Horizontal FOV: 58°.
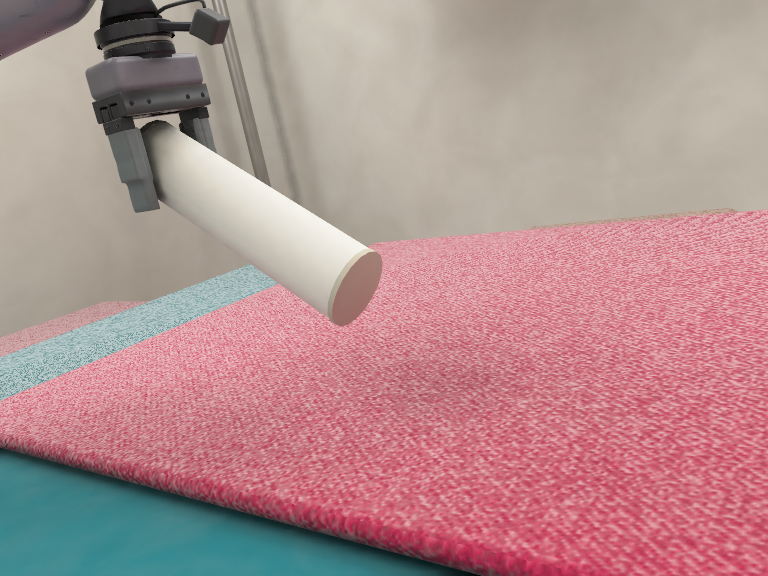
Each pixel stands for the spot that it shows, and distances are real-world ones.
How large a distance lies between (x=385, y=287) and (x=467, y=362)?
396mm

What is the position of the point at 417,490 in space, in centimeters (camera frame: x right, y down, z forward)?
(2.2, 13.1, 44.8)

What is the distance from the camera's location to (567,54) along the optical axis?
2476 mm

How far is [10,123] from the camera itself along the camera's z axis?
7.884ft

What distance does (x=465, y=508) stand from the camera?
0.416 meters

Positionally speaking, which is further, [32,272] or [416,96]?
[416,96]

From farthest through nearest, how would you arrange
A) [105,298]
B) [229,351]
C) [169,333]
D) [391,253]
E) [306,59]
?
[306,59]
[105,298]
[391,253]
[169,333]
[229,351]

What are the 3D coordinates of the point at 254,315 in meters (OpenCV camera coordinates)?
(-0.194, 0.041, 1.038)

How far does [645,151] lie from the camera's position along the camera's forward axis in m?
2.418

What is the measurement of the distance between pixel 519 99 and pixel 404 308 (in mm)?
1949

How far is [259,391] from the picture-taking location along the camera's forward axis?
2.296 ft

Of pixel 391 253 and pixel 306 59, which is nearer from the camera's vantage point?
pixel 391 253

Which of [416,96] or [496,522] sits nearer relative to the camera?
[496,522]

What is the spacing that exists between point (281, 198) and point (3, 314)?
216.1 centimetres

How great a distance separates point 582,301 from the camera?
76.8 cm

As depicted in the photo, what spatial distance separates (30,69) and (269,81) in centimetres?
115.3

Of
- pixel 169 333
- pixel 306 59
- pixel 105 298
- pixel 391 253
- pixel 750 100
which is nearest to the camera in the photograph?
pixel 169 333

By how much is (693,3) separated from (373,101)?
1323 mm

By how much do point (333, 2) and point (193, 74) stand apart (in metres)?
2.557

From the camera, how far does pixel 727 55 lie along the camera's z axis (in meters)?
2.184

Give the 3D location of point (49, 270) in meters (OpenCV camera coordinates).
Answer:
(-1.204, -0.063, 2.497)

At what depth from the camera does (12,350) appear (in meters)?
1.732

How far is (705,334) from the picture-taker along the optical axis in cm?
60.2
